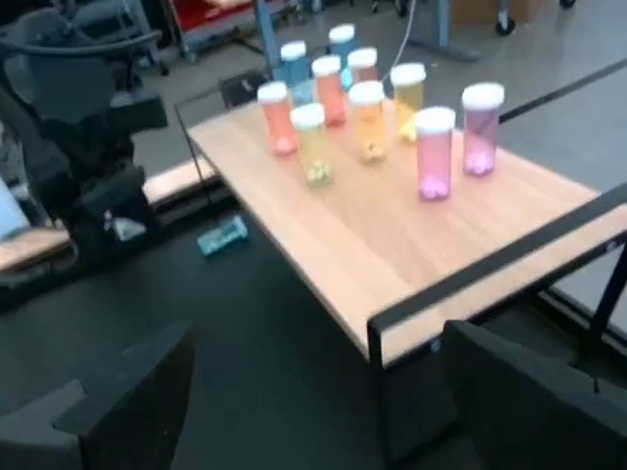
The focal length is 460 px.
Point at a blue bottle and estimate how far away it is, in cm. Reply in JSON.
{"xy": [222, 237], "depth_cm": 60.0}
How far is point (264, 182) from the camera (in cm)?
40.9
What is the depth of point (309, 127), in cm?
35.6
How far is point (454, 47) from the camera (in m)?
2.932
